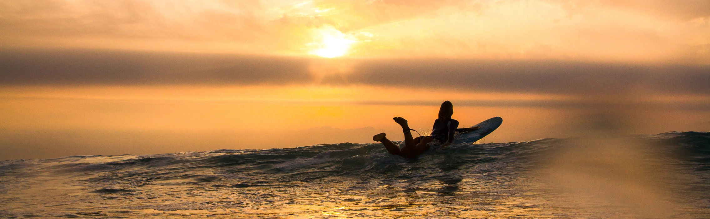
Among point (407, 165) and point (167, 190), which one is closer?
point (167, 190)

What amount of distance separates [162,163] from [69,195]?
15.2ft

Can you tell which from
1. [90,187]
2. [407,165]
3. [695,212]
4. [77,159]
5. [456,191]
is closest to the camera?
[695,212]

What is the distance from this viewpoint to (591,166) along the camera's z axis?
9094mm

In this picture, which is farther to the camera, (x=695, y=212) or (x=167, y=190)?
(x=167, y=190)

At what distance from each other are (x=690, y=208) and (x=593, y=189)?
1.52 m

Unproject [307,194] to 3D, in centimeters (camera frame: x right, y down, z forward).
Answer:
(-89, 157, 762)

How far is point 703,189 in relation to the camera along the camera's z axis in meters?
6.83

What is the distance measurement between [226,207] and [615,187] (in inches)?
255

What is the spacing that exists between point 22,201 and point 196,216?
365 cm

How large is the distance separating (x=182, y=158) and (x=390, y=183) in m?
7.91

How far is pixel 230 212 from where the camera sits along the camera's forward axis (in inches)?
235

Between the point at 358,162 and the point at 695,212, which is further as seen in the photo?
the point at 358,162

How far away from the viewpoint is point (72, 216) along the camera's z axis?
5.69m

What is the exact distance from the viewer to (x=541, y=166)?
9.38 m

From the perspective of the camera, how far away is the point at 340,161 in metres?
11.2

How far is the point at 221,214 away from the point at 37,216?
256cm

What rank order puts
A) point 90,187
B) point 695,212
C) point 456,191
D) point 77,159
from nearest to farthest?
point 695,212
point 456,191
point 90,187
point 77,159

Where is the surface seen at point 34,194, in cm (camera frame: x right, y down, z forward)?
(-599, 159, 770)

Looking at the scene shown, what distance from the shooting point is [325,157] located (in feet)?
39.7

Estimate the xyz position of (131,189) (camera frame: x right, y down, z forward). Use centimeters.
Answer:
(-454, 162, 835)

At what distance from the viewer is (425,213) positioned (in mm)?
5484

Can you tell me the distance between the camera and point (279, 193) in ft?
25.4
